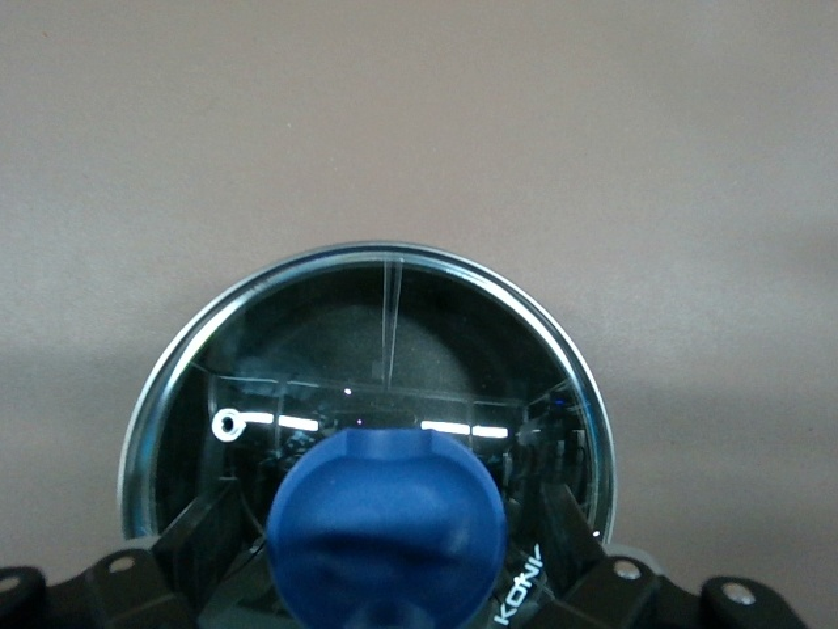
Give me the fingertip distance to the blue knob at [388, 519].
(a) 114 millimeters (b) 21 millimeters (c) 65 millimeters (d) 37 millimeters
d
